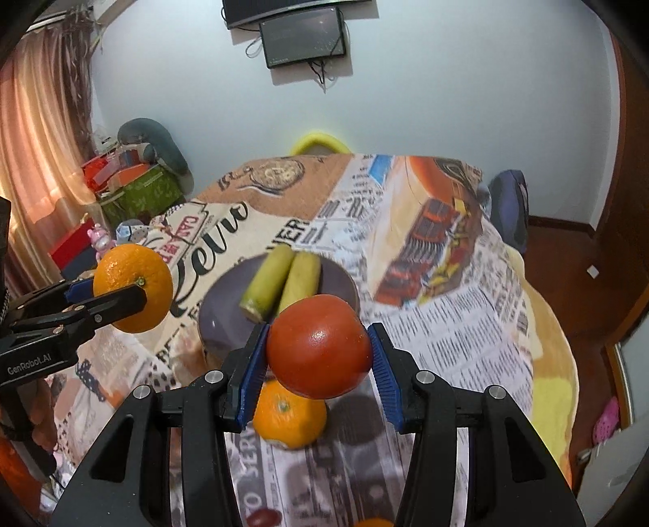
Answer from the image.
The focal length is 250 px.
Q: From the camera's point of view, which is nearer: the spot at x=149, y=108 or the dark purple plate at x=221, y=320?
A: the dark purple plate at x=221, y=320
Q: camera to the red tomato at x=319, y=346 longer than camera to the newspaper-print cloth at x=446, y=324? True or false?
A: false
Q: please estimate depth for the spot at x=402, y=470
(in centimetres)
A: 15 centimetres
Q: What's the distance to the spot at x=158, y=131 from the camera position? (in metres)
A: 1.14 metres
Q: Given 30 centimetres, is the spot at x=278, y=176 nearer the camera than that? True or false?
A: false
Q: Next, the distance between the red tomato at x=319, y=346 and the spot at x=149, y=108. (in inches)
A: 74 inches
